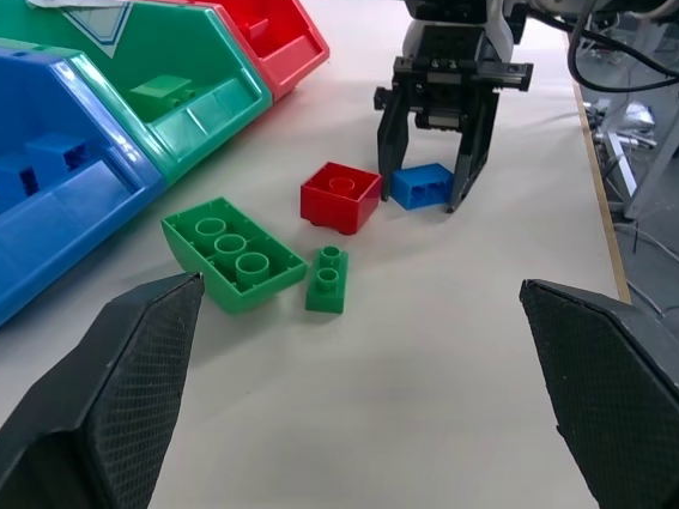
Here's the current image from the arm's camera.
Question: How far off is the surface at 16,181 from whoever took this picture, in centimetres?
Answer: 21

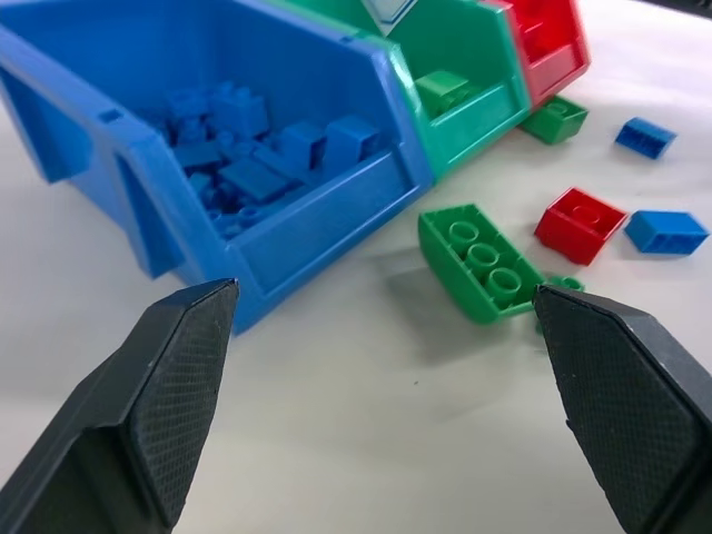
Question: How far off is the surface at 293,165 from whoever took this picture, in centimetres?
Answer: 23

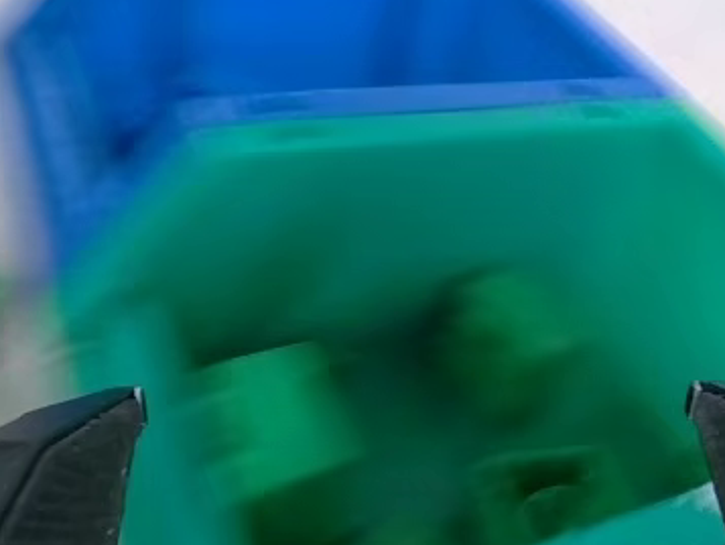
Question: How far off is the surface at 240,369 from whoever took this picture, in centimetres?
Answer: 18

